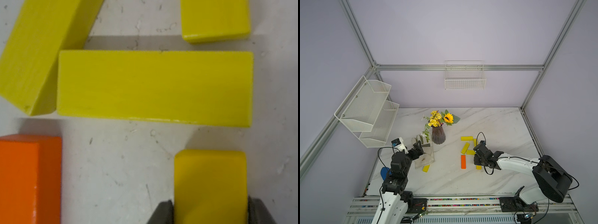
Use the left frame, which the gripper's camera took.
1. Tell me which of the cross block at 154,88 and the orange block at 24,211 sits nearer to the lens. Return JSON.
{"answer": "cross block"}
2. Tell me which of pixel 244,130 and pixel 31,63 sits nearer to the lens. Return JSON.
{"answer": "pixel 244,130"}
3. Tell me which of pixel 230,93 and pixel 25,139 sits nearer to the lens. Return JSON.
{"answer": "pixel 230,93"}
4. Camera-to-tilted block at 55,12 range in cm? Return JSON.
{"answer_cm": 11.8}
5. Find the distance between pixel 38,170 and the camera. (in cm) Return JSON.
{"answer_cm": 12.8}
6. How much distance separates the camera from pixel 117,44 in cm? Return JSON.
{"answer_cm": 12.0}
